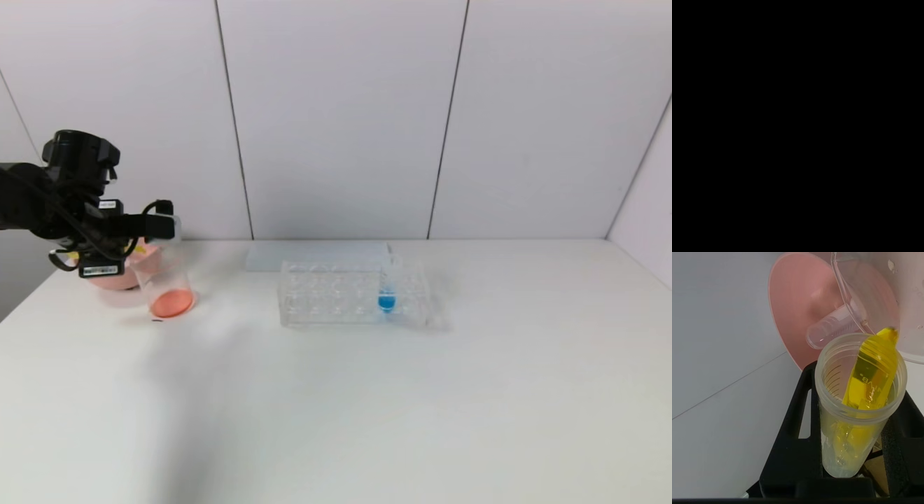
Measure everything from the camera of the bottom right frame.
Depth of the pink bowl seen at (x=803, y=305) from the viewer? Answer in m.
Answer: 0.265 meters.
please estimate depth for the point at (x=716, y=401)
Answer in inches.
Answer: 15.9 inches.
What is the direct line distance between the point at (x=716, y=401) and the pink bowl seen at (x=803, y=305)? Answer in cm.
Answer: 23.5 centimeters.
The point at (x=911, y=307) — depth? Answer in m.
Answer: 0.201 meters.
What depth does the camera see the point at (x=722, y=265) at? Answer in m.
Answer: 0.261 meters.
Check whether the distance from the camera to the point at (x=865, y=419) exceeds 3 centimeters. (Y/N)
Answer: Y.
